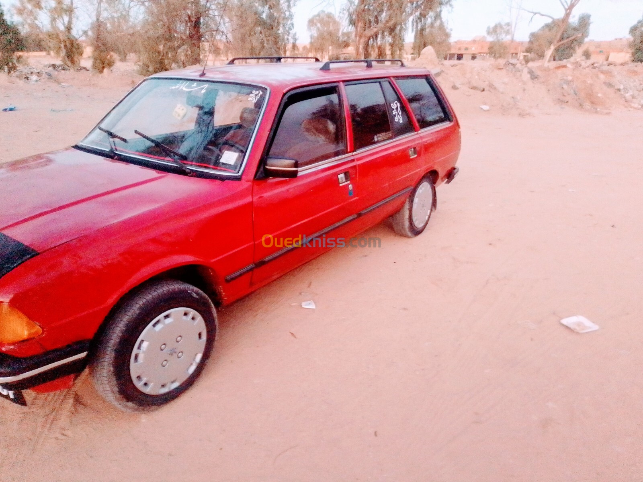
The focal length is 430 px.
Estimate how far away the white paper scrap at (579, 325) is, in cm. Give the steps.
Opposite edges: (560, 320), (598, 328)
Physical size ≈ 29.8 cm
Size in the image = √((598 - 560)² + (328 - 320)²) = 39 px
Distance from the camera = focal length · physical size / size in the image = 430 · 29.8 / 39 = 328.6 cm
